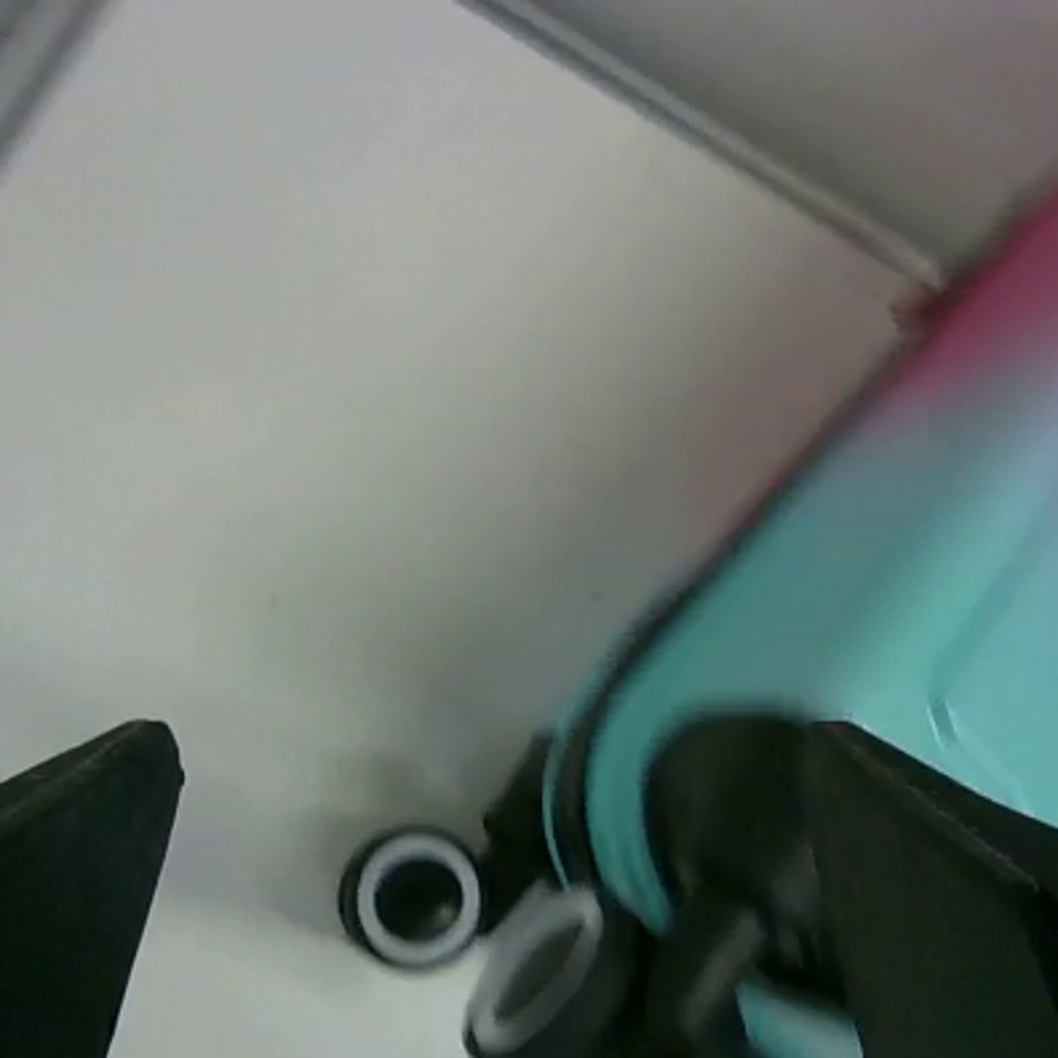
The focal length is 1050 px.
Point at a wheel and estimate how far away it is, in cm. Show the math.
Position in the image: (410, 896)
Opposite edges: (340, 897), (482, 897)
Apparent size = 482 - 340 = 142 px
Actual size: about 5.2 cm
Distance = focal length * actual size / apparent size = 1050 * 5.2 / 142 = 38.5 cm
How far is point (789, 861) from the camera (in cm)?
22.5
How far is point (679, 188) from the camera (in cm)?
52.1
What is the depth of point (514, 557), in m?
0.459
